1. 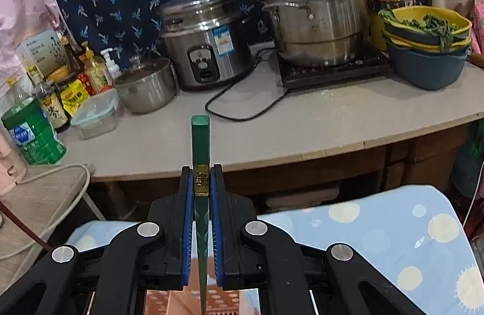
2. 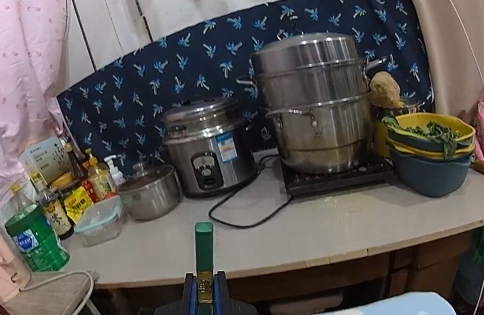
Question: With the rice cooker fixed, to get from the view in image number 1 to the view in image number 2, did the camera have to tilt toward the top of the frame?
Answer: yes

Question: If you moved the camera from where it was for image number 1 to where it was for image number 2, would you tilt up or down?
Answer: up

